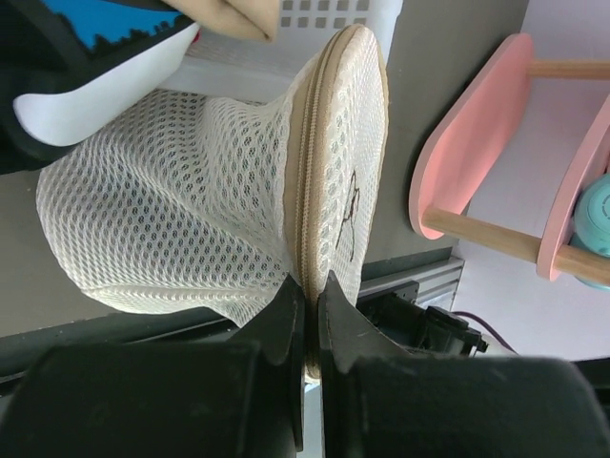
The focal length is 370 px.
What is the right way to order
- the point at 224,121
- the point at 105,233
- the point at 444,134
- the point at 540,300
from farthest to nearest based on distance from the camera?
the point at 540,300, the point at 444,134, the point at 105,233, the point at 224,121

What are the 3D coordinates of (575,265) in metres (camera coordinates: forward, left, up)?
(0.401, -0.289, -0.039)

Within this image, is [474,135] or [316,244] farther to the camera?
[474,135]

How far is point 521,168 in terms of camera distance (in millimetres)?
706

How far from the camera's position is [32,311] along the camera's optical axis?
0.230 meters

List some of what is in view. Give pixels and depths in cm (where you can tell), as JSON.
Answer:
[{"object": "tan zip", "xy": [307, 172], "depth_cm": 11.5}, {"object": "round cream-beige mesh laundry bag", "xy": [172, 210]}]

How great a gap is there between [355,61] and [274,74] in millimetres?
67

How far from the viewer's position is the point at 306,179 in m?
0.115

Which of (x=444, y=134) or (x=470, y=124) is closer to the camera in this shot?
(x=444, y=134)

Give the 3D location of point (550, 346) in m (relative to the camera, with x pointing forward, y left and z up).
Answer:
(0.700, -0.457, -0.222)

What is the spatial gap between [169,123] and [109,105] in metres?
0.045

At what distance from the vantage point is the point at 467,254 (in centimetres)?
78.9

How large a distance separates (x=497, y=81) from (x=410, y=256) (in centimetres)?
30.4

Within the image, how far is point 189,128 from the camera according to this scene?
15.9 centimetres

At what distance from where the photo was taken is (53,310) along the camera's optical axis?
9.41 inches

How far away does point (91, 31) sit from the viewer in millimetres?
99

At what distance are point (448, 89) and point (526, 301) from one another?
45.7 cm

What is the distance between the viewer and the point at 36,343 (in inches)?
9.80
